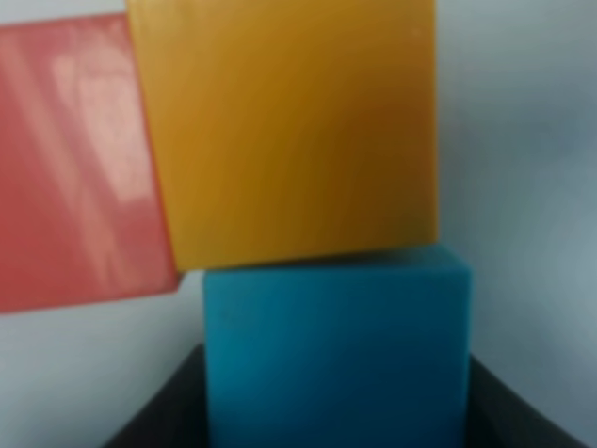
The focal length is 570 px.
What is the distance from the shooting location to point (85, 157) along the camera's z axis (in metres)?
0.084

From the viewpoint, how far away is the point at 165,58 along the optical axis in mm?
81

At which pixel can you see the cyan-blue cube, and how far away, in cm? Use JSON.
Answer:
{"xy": [337, 357], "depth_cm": 9.0}

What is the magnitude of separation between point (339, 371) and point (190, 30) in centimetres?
5.6

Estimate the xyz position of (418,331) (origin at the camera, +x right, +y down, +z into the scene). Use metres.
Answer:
(0.019, 0.017, 0.090)

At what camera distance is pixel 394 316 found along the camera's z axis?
89 mm

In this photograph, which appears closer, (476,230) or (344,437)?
(344,437)

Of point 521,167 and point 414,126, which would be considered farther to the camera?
point 521,167

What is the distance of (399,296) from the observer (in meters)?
0.089

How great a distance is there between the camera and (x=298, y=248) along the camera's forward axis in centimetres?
8.6

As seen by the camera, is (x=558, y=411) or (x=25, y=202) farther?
(x=558, y=411)

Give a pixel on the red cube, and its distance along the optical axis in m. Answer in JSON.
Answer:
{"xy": [73, 159], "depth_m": 0.084}

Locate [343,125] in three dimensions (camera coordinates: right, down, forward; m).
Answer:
(0.007, -0.014, 0.083)

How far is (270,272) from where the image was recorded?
3.42 inches

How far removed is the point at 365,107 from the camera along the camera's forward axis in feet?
0.273

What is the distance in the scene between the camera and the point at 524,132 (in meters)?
0.117

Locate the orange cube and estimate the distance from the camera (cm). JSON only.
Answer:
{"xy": [288, 130], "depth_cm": 8.3}

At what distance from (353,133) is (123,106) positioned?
34mm

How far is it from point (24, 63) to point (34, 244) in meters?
0.026

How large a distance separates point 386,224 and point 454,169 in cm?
3.8
